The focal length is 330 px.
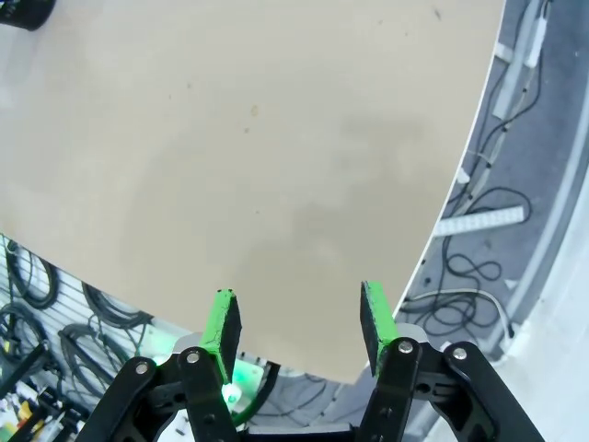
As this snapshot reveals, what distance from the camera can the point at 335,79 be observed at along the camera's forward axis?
12.45 inches

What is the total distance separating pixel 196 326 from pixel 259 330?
84 millimetres

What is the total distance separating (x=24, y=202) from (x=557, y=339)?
1621 mm

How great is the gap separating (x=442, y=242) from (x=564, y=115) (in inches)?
32.28

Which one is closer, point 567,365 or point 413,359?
point 413,359

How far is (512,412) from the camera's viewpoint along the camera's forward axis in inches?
2.61

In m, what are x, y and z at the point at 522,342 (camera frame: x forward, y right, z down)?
(1.183, 1.011, 0.510)

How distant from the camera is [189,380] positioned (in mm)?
88

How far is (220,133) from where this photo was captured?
1.123 ft

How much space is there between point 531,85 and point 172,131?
55.20 inches

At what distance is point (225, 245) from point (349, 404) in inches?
52.28

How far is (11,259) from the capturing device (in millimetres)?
599

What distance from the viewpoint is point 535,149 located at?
1.113 metres

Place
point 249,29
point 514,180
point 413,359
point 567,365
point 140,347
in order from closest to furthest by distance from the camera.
1. point 413,359
2. point 249,29
3. point 140,347
4. point 567,365
5. point 514,180

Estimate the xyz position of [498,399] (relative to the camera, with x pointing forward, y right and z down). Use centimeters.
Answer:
(7.2, 5.6, 4.7)

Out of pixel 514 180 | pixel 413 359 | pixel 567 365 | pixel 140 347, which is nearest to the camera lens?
pixel 413 359

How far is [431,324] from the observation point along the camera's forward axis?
1.354 metres

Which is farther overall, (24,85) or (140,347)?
(140,347)

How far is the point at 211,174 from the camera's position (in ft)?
1.163

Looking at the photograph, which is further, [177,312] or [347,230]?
[177,312]

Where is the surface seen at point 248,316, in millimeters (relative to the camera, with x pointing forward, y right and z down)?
(395, -56, 108)

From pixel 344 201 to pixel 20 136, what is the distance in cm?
47.9

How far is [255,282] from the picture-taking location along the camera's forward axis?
1.255 ft
